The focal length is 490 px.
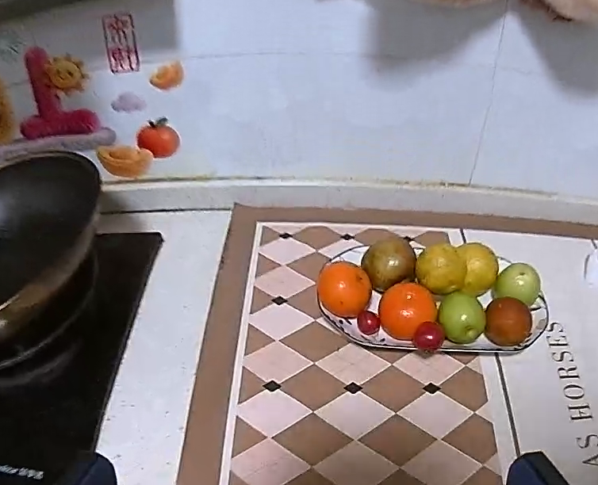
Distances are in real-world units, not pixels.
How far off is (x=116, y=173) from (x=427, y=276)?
0.472 m

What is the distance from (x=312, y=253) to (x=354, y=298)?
141mm

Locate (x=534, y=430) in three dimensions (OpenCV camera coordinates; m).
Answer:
(0.245, 0.188, 0.436)

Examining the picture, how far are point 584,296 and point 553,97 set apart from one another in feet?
0.903

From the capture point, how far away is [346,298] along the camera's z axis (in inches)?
20.20

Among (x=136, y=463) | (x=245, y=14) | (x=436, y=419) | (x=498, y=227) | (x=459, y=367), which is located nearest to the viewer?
(x=136, y=463)

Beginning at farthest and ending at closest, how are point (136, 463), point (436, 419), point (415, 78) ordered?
point (415, 78) > point (436, 419) > point (136, 463)

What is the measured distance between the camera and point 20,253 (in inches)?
22.06

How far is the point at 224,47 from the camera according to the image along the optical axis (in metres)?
0.571

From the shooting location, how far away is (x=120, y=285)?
59.7 centimetres

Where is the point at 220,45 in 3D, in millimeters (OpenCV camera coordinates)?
(-96, -248, 568)

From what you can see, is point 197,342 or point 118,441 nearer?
point 118,441

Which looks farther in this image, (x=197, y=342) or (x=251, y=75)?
(x=251, y=75)

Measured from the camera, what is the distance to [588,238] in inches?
26.69

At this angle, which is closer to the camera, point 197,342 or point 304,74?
point 197,342

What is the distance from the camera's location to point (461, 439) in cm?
43.4

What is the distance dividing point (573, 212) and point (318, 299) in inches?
18.08

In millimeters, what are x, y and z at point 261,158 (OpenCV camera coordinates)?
(-53, -119, 682)

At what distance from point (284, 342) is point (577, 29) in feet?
1.777

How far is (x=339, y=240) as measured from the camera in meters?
0.660

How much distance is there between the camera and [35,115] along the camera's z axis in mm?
624

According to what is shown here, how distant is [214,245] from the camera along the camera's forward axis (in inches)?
25.95

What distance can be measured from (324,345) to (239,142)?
308 mm
